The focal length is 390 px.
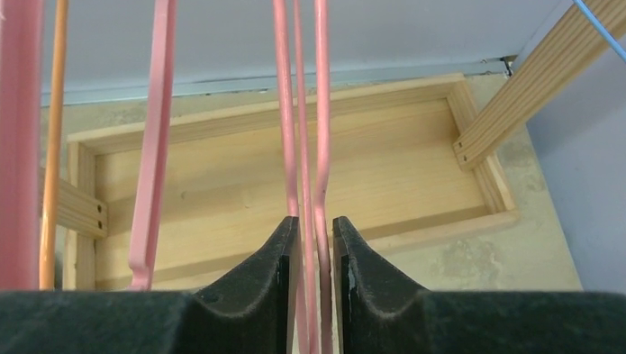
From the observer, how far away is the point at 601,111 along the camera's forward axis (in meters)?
0.517

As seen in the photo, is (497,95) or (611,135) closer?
(497,95)

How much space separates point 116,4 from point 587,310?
566 mm

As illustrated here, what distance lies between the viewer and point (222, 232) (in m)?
0.528

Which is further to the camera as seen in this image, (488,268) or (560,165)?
(560,165)

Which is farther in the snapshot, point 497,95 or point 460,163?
point 460,163

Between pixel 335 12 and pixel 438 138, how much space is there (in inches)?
9.36

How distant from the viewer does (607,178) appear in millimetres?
517

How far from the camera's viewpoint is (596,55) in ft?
1.049

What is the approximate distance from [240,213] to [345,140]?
0.188 m

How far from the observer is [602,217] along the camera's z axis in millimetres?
530

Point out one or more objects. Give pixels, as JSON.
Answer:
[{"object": "light-blue wire hanger", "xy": [615, 47]}]

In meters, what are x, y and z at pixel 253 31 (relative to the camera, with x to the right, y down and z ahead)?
(-0.084, -0.205, 0.558)

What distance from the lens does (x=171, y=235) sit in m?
0.524

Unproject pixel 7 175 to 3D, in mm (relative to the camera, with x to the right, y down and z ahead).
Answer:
(-76, 0, 98)

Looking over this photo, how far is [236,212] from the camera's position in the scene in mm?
539

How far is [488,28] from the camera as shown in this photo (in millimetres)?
607

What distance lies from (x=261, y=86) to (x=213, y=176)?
0.179 meters
